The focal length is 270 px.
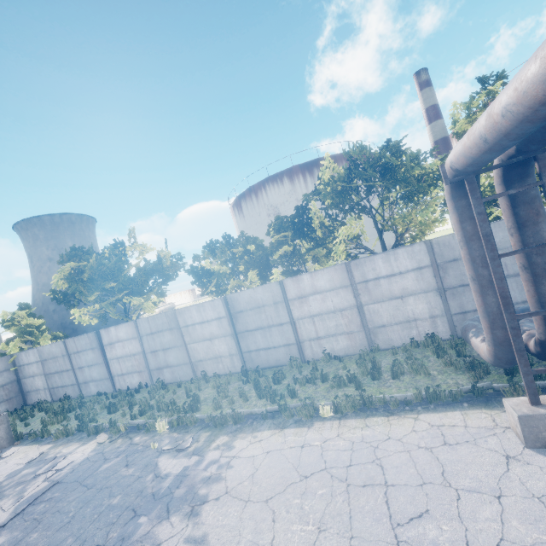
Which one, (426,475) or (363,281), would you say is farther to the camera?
(363,281)

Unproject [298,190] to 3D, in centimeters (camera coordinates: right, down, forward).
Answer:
(681, -2228, 7388)

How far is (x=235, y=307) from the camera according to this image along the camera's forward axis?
41.8ft

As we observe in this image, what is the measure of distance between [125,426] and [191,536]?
6462mm

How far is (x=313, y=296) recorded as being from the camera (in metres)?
11.5

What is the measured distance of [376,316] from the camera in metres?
10.7

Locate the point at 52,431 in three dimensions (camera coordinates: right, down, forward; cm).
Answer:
(-997, 715, 1234)

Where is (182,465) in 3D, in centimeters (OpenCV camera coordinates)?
(-233, 494, 701)

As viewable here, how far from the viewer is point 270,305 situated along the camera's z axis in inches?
478

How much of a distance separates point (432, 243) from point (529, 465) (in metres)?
6.92

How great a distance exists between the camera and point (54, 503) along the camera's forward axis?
693 centimetres

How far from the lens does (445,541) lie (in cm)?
365

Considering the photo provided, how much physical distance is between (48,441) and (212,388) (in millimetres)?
6975

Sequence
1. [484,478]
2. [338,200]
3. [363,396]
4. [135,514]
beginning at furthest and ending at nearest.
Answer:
[338,200] > [363,396] > [135,514] > [484,478]

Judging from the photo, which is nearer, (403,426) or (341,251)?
(403,426)

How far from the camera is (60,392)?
17.5 meters

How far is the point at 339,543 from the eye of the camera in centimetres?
402

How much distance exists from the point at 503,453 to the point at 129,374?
16.3 m

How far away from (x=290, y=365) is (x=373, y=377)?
397 centimetres

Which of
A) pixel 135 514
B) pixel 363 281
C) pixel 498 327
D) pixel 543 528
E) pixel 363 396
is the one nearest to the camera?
pixel 543 528

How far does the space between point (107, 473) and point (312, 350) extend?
7.86 metres

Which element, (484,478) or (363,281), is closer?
(484,478)

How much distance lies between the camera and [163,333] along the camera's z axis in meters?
14.3
